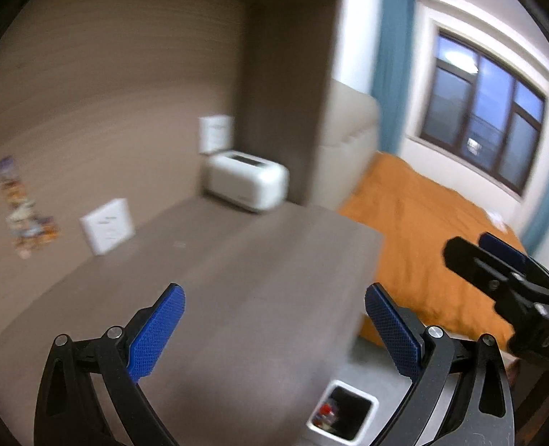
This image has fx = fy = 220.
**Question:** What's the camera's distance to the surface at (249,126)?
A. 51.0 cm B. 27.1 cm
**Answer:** A. 51.0 cm

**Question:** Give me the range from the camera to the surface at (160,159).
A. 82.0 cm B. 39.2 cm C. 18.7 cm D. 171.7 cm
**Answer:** B. 39.2 cm

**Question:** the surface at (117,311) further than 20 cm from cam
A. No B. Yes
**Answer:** B. Yes

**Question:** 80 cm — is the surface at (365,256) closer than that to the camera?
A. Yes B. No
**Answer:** A. Yes

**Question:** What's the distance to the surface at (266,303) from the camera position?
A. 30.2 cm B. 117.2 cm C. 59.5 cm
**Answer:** A. 30.2 cm

